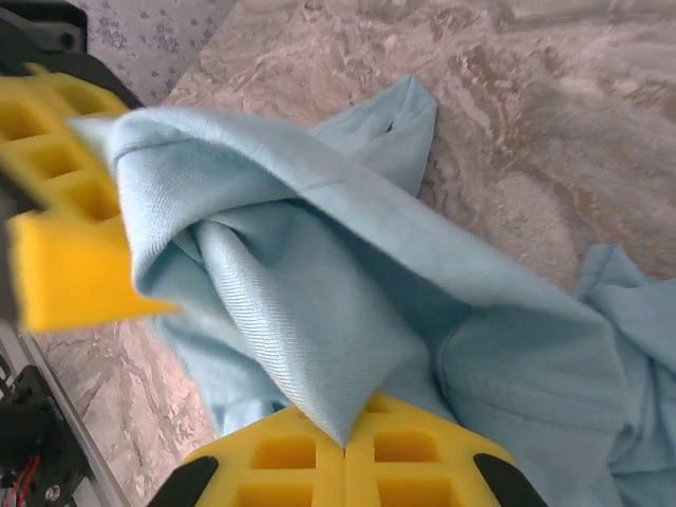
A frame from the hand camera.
| estimated depth of the surface at [462, 53] | 408 millimetres. |
| the surface at [170, 74] camera range | 718 millimetres. |
| camera depth of the surface at [603, 289] | 244 millimetres. |
| the surface at [603, 289] to the surface at [464, 206] dist | 123 millimetres. |
| farther object (the surface at [464, 206] | the surface at [77, 337]) | The surface at [77, 337]. |
| the surface at [651, 184] distance to camera | 278 millimetres. |
| the surface at [320, 86] depth value | 489 millimetres. |
